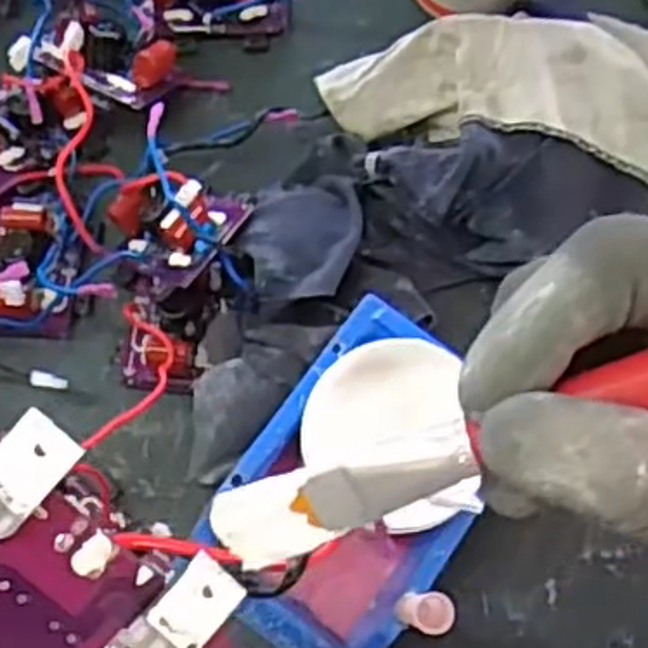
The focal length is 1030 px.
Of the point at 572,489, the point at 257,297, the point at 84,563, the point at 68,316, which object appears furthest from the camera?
the point at 68,316

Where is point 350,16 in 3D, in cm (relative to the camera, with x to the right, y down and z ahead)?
(1.9, -21.3, 71.8)

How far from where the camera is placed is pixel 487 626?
581mm

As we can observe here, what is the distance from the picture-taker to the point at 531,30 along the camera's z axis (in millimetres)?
611

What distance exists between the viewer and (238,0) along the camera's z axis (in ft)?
2.278

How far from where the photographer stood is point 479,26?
0.629 meters

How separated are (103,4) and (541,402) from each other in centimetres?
58.5

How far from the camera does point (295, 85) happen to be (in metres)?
0.701

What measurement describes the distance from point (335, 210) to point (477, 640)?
0.264m

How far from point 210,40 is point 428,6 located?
15.2 cm

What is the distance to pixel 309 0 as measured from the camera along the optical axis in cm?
71.9

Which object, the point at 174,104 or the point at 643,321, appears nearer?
the point at 643,321

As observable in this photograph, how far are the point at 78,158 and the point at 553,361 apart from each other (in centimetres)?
51.8

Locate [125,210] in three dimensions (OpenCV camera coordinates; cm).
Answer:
(-12.6, -7.2, 65.3)

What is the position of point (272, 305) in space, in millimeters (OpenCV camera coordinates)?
(-29, -10, 589)

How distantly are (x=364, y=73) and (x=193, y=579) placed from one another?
0.462m

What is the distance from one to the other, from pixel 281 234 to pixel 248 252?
0.022 metres

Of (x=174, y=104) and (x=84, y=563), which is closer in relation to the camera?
(x=84, y=563)

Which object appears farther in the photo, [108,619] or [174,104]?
[174,104]

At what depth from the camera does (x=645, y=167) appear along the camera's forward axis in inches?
23.63

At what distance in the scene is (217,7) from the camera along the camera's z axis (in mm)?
693

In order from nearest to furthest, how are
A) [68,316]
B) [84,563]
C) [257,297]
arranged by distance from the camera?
[84,563]
[257,297]
[68,316]

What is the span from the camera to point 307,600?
58.7 cm
